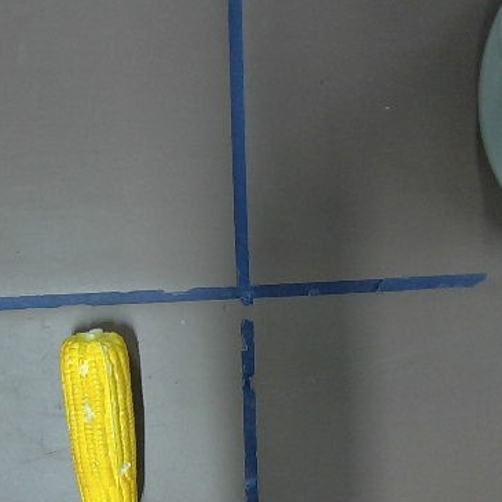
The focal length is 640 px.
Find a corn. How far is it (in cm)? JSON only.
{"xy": [94, 362], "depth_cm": 45.5}
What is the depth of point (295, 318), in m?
0.496
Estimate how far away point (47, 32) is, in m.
0.462
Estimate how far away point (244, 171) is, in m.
0.478
